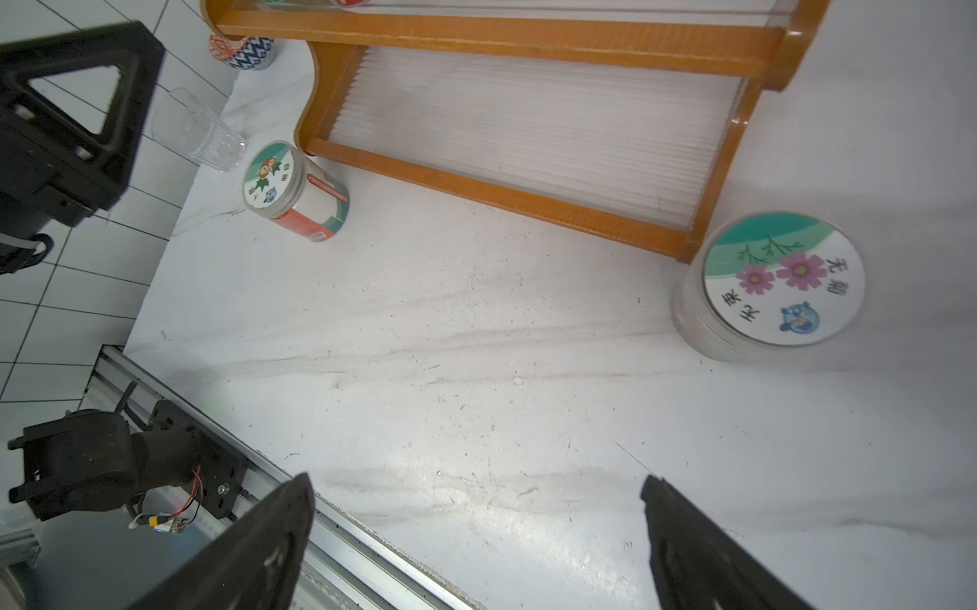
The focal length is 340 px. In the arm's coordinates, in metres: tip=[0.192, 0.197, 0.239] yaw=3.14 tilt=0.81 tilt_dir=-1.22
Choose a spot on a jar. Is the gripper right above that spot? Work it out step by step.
Jar: at (290, 191)
Where the gripper would land: (565, 440)
Offset right in the image ≈ -0.268 m
Offset up in the image ≈ 0.239 m
Image right, in the arm's axes = (cos(yaw), sin(yaw)) = (cos(3.14), sin(3.14)) = (-1.000, 0.002)
Image up, in the arm's axes = (-sin(yaw), cos(yaw)) = (-0.002, -1.000)
Move = offset right × image right + offset up × image up = -0.268 × (-1.000, 0.002) + 0.239 × (-0.002, -1.000) = (0.268, -0.240) m
New position = tip + move = (0.192, 0.197) + (0.268, -0.240) = (0.460, -0.043) m
Length of the move = √(0.268² + (-0.240)²) = 0.360 m
Lined up (within 0.02 m)? 0.360 ≥ 0.02, so no
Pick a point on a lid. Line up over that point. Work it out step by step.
Lid: at (781, 270)
Where the gripper would land: (565, 440)
Offset right in the image ≈ 0.141 m
Offset up in the image ≈ 0.097 m
Image right, in the arm's axes = (cos(yaw), sin(yaw)) = (cos(3.14), sin(3.14)) = (-1.000, 0.002)
Image up, in the arm's axes = (-sin(yaw), cos(yaw)) = (-0.002, -1.000)
Move = offset right × image right + offset up × image up = 0.141 × (-1.000, 0.002) + 0.097 × (-0.002, -1.000) = (-0.141, -0.097) m
New position = tip + move = (0.192, 0.197) + (-0.141, -0.097) = (0.051, 0.100) m
Length of the move = √((-0.141)² + (-0.097)²) = 0.171 m
Lined up before moving (within 0.02 m)? 0.171 ≥ 0.02, so no
